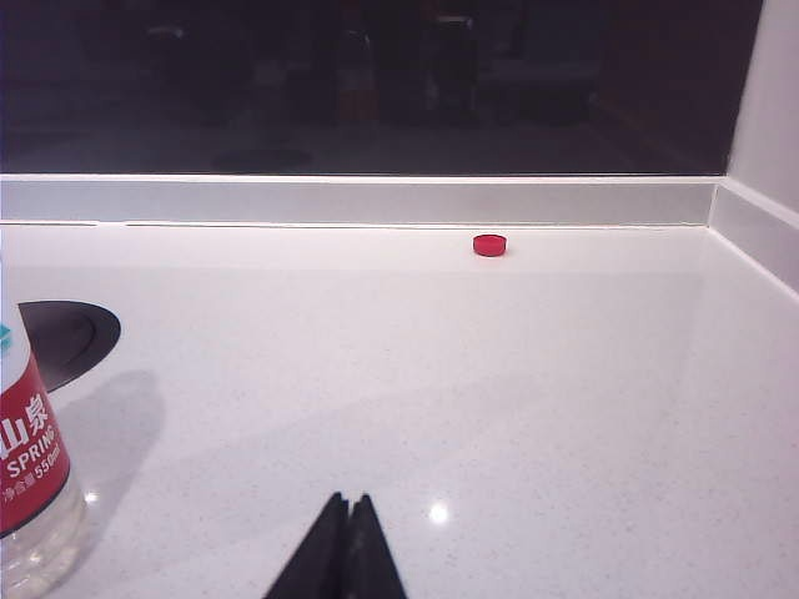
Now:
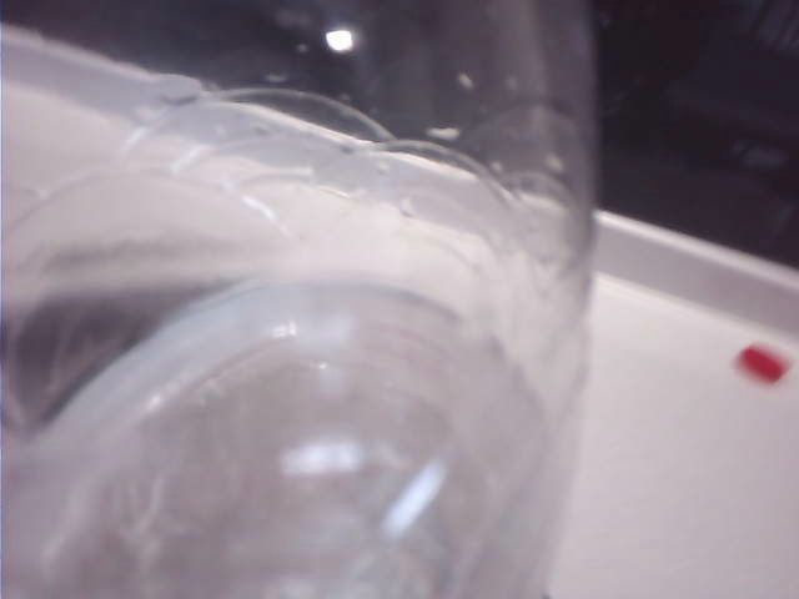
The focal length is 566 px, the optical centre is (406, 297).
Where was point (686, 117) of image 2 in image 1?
[391, 77]
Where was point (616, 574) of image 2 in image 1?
[317, 388]
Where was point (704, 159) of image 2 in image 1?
[419, 104]
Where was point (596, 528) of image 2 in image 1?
[312, 369]
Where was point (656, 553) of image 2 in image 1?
[354, 370]
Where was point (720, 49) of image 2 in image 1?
[392, 18]
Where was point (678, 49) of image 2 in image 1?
[362, 28]
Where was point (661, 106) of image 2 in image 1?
[370, 75]
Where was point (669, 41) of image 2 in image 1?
[354, 25]
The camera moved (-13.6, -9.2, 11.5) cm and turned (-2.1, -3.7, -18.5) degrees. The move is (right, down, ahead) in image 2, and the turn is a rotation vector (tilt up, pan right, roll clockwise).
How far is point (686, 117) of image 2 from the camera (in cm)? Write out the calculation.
In image 1: (391, 77)
Lens distortion: small
Without the rotation = (391, 77) rotated by (2.1, 3.7, 18.5) degrees = (502, 65)
Parallax in x = 502 - 686 = -184 px
Pixels from centre = 502 - 406 = 96 px
Depth = (focal length * move right - pixels from centre * move ahead) / parallax = (566 * (-13.6) - 96 * 11.5) / (-184) = (-7697.6 - 1104) / (-184) = -8801.6 / (-184) = 47.8 cm
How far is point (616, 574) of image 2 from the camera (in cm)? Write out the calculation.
In image 1: (317, 388)
Lens distortion: small
Without the rotation = (317, 388) rotated by (2.1, 3.7, 18.5) degrees = (333, 340)
Parallax in x = 333 - 616 = -283 px
Pixels from centre = 333 - 406 = -73 px
Depth = (focal length * move right - pixels from centre * move ahead) / parallax = (566 * (-13.6) - (-73) * 11.5) / (-283) = (-7697.6 - (-839.5)) / (-283) = -6858.1 / (-283) = 24.2 cm
